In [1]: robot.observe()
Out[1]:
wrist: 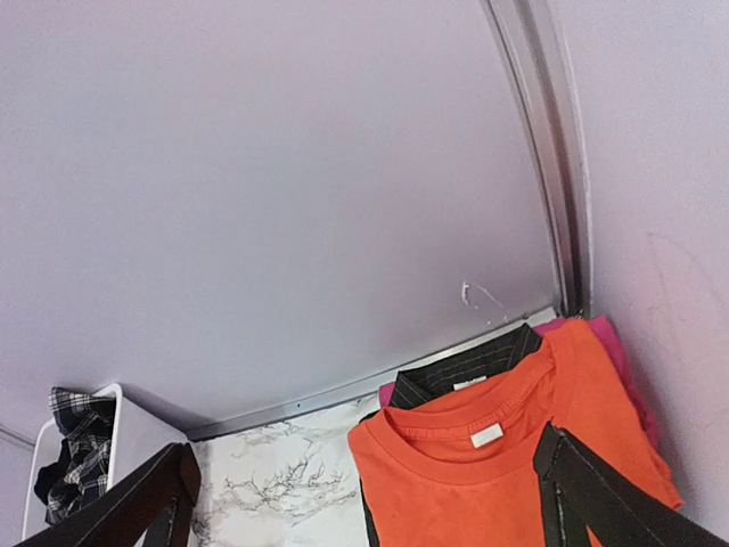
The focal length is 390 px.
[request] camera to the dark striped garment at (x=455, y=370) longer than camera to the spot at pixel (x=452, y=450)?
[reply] Yes
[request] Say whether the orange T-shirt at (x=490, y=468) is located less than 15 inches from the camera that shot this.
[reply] Yes
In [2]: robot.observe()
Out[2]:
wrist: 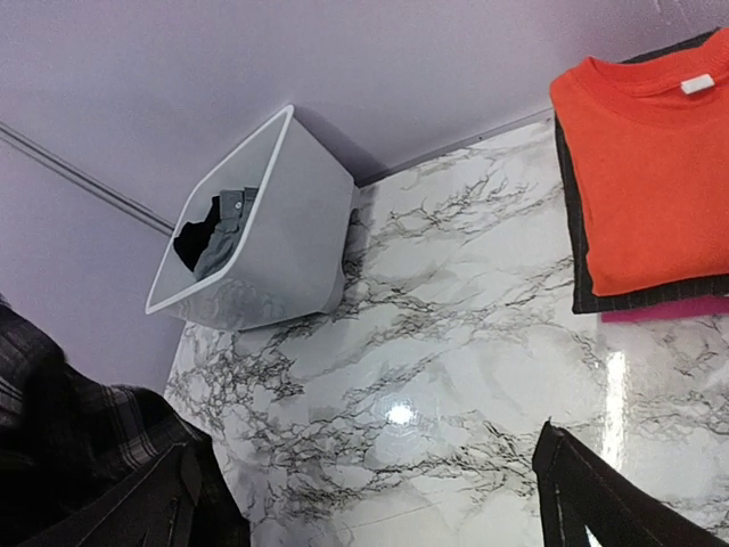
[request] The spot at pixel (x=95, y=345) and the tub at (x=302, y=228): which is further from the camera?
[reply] The spot at pixel (x=95, y=345)
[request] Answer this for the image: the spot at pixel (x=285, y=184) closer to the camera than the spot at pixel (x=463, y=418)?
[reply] No
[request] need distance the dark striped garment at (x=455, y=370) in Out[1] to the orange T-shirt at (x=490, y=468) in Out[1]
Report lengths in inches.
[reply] 4.5 inches
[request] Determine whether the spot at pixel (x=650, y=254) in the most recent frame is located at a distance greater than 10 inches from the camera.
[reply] No
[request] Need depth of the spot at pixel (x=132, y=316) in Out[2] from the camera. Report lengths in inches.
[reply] 34.5 inches
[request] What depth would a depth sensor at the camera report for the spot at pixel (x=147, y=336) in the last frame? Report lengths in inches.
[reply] 35.1 inches
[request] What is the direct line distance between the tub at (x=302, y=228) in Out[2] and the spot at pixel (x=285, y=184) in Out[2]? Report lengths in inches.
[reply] 2.3 inches
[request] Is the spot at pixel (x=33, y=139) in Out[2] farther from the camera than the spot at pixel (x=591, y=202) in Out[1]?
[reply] Yes
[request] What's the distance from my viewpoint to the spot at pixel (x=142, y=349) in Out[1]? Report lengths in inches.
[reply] 16.4 inches
